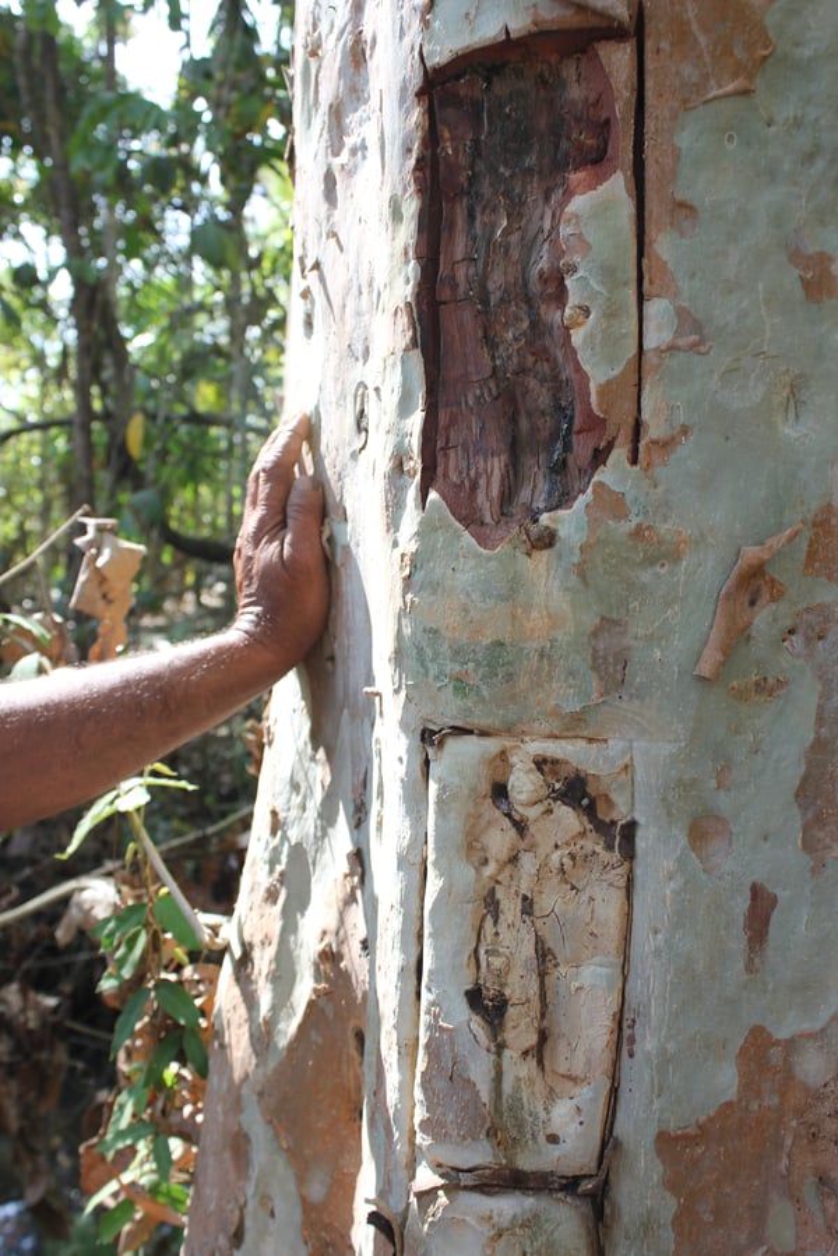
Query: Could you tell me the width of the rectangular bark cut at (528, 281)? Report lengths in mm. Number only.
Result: 122
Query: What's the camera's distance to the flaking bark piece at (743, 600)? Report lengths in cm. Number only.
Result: 103.8
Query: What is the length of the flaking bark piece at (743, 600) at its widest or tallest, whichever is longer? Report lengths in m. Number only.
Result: 0.101
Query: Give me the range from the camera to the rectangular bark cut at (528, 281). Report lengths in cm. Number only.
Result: 107.1
